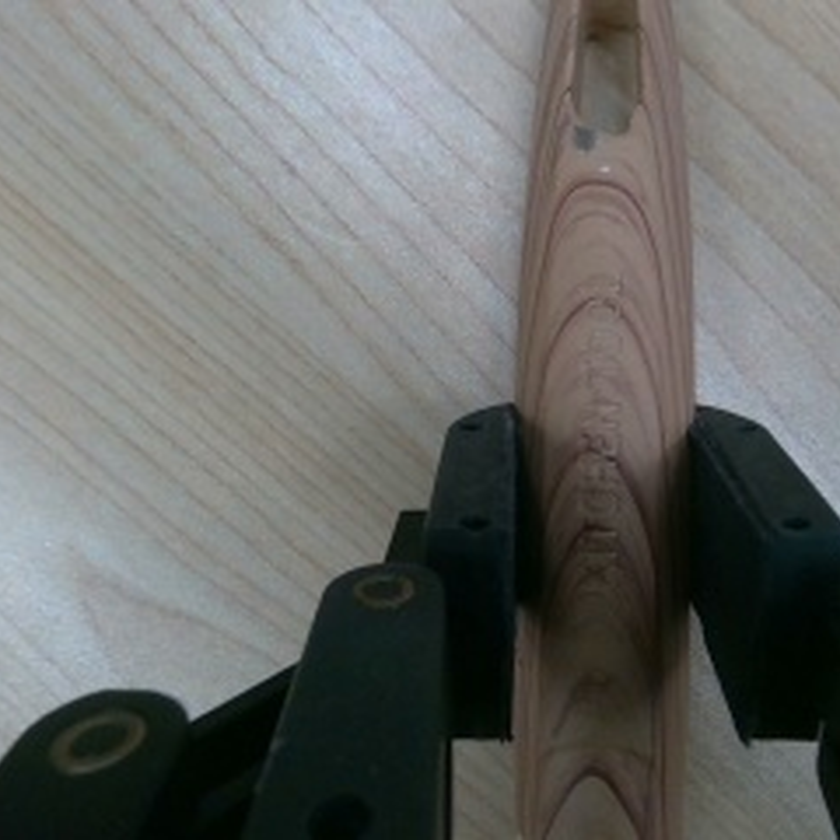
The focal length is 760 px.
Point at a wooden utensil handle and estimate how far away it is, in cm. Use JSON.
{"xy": [603, 400], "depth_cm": 8.8}
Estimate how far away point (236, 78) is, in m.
0.12
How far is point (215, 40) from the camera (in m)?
0.12
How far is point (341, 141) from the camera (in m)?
0.12
